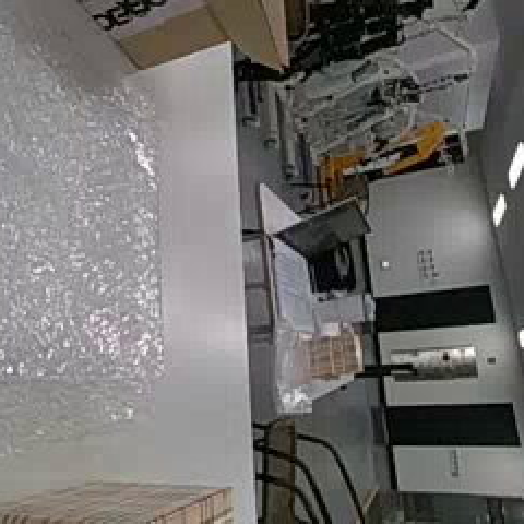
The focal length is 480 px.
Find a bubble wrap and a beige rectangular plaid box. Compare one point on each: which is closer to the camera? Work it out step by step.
Bubble wrap: at (20, 348), depth ≈ 27.6 cm
Beige rectangular plaid box: at (177, 501), depth ≈ 24.3 cm
Compare the depths: 24.3 < 27.6
Answer: beige rectangular plaid box
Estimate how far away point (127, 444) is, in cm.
37.8
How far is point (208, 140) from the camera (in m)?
0.656
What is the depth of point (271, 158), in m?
4.280
